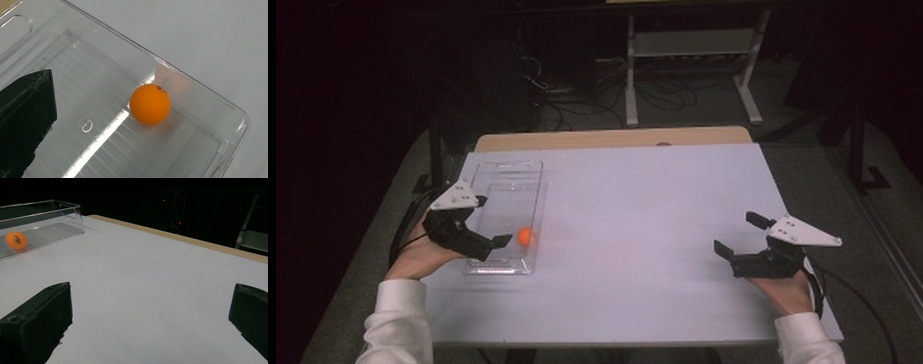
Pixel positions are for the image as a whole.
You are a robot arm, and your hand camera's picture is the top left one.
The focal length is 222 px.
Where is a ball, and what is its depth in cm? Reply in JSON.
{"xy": [149, 105], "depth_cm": 20.4}
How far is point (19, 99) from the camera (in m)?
0.066
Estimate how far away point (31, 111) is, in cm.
7.0
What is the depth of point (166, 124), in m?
0.235
